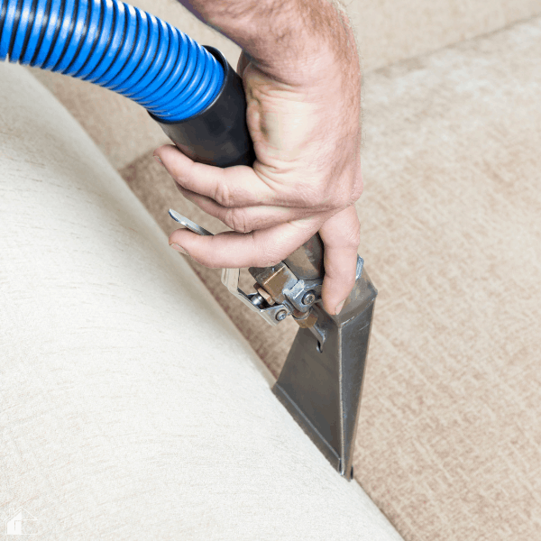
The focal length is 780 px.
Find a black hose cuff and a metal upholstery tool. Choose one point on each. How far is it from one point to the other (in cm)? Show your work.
Black hose cuff: at (216, 125), depth ≈ 35.1 cm
Metal upholstery tool: at (293, 292), depth ≈ 44.0 cm
Gap across the image ≈ 8.6 cm
Depth gap = 44.0 - 35.1 = 8.9 cm
Total distance = sqrt(gap across the image^2 + depth gap^2) = sqrt(8.6^2 + 8.9^2) = 12.4 cm
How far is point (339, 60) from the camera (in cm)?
34.0
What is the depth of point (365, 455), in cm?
52.5
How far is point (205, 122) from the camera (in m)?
0.349
